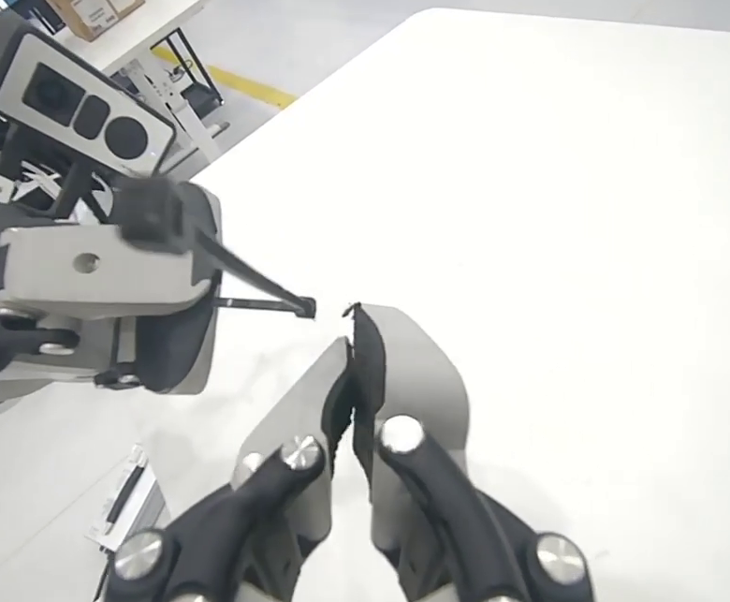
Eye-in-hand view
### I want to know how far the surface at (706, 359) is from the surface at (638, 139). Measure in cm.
Best guess: 20 cm.

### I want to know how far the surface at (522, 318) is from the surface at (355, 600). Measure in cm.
Best guess: 20 cm.

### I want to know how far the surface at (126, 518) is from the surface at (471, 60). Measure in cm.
Best guess: 116 cm.

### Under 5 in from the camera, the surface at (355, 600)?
Nope

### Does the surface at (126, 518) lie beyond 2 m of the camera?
Nope

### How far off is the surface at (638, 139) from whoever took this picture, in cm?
Roughly 34 cm.

